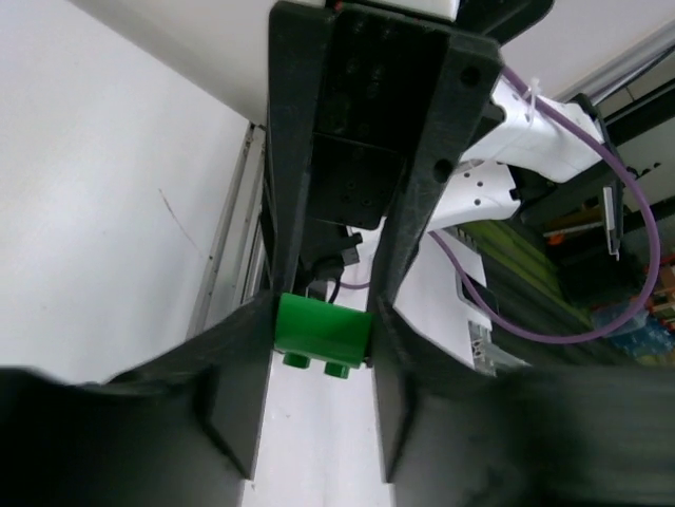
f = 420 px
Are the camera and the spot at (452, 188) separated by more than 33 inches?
nope

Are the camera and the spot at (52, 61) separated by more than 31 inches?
nope

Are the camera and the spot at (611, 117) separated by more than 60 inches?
yep

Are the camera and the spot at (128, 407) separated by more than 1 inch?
yep

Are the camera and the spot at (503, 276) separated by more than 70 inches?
yep

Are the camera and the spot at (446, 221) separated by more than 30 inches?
nope

